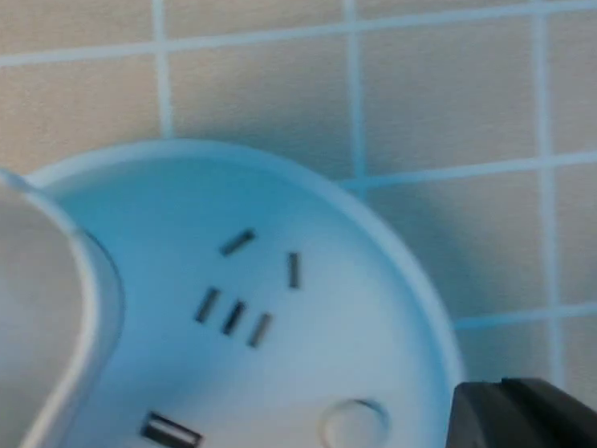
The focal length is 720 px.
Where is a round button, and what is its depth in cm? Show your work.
Position in the image: (353, 429)
Edges: (319, 429), (388, 429)
Size in the image = 388 - 319 = 69 px
Physical size: about 1.5 cm
Depth = focal length * physical size / size in the image = 720 * 1.5 / 69 = 15.7 cm
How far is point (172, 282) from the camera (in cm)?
14.8
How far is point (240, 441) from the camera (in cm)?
15.0
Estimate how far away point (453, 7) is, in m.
0.181
